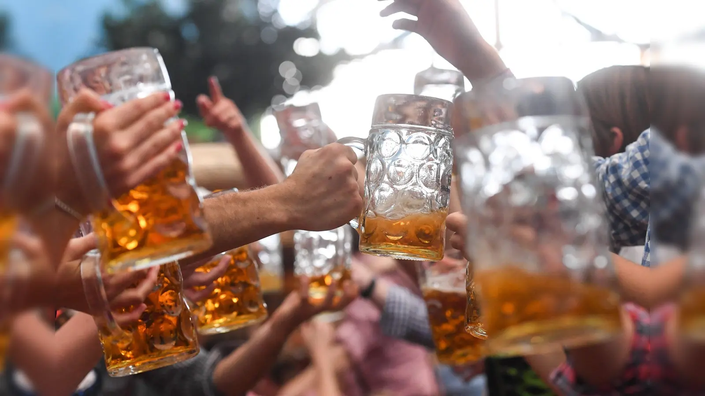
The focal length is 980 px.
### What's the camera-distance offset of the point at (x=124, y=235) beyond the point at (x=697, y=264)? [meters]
0.178 m.

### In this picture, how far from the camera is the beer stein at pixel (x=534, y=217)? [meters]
0.707 m.

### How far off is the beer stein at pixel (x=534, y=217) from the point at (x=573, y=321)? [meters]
0.079 m.

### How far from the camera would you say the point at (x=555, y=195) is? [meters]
0.707 m.

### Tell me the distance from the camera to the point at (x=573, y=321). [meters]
0.694 m.

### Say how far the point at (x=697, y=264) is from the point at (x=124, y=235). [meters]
0.444 m.

